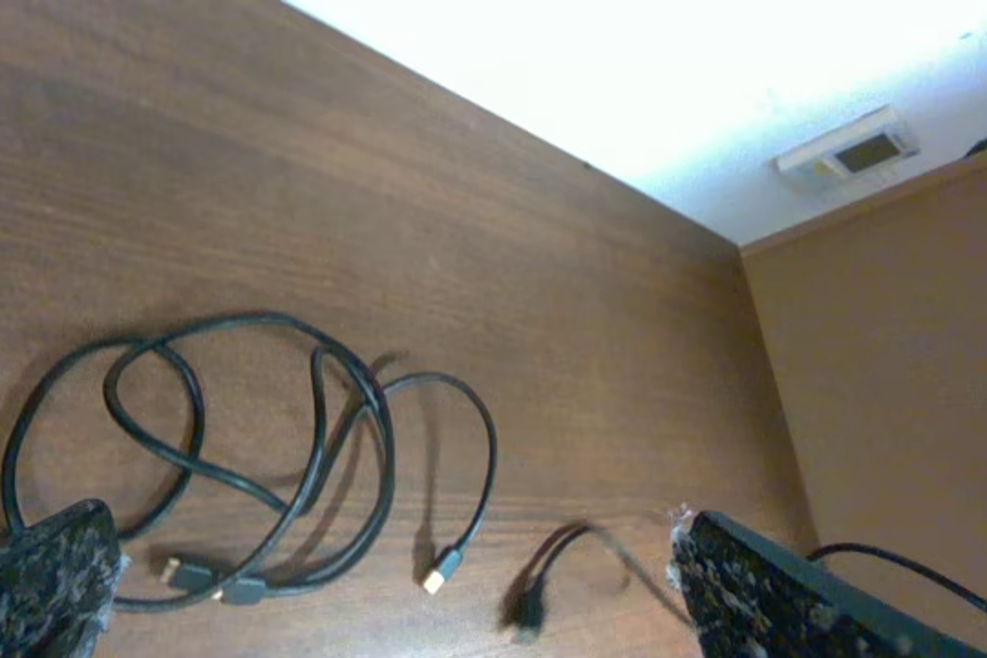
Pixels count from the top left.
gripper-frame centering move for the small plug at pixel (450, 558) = 2.6 centimetres right, then 24.3 centimetres down
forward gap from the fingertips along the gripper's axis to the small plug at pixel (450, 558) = 22.1 centimetres
